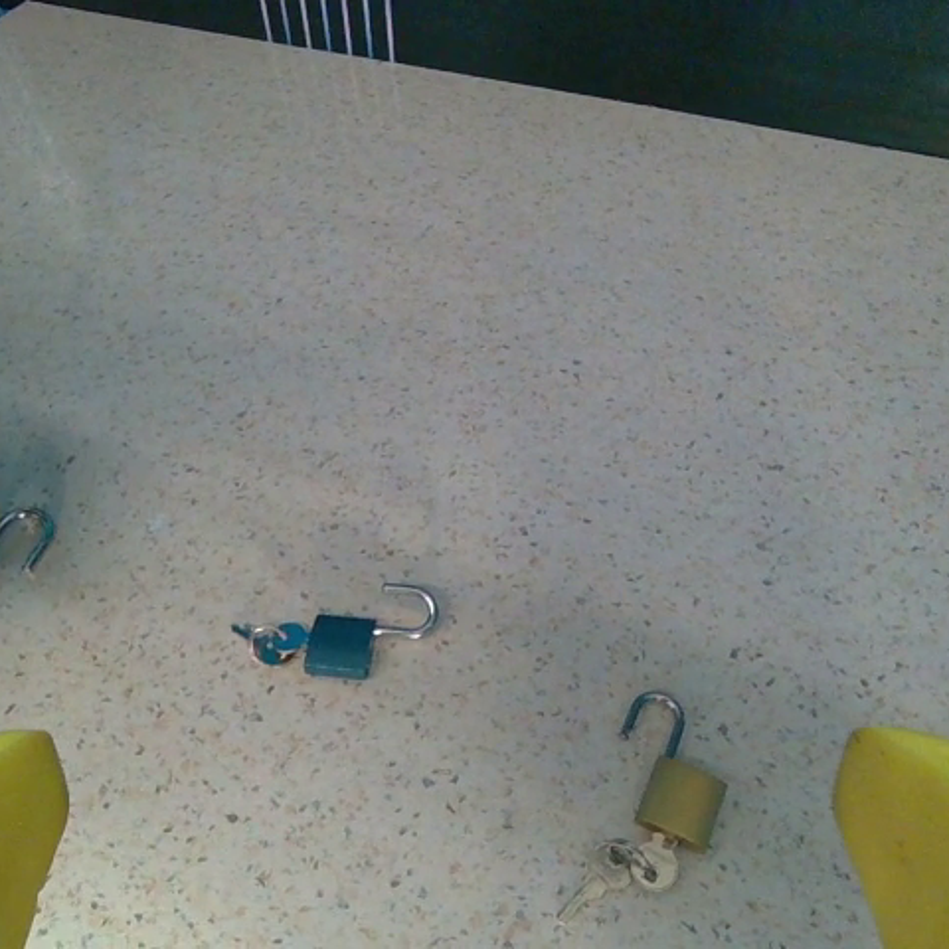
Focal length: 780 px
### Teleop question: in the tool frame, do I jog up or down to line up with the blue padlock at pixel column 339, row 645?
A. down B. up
A

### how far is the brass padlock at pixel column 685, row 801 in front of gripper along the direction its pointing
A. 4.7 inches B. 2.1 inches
A

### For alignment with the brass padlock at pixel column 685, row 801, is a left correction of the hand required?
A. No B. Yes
A

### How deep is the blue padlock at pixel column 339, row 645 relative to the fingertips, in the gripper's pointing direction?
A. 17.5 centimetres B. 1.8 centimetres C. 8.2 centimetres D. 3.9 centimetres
A

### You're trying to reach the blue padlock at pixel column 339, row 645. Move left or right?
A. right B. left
B

